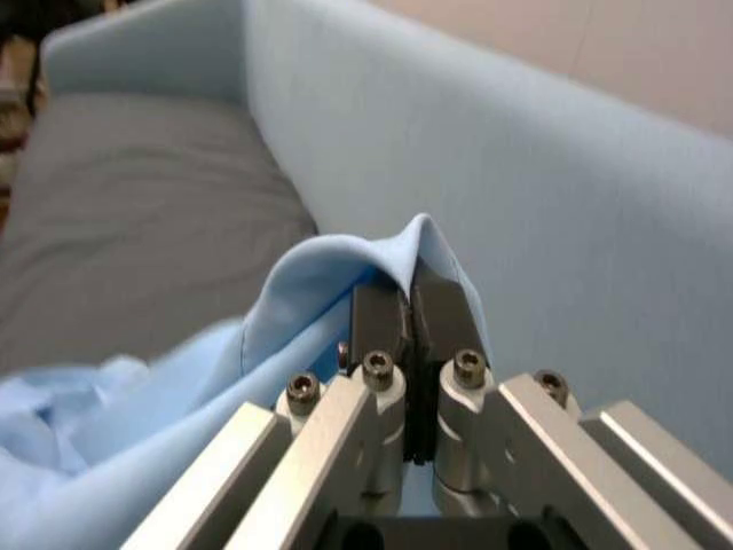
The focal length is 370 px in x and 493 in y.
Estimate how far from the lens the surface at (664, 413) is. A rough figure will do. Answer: 34 centimeters
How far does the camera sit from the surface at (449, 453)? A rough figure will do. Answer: 9 centimeters
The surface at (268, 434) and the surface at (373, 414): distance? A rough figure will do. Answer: 2 centimeters
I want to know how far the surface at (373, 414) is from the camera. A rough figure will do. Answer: 8 centimeters
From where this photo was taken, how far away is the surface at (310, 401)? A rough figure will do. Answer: 9 centimeters
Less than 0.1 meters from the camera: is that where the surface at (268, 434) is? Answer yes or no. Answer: yes
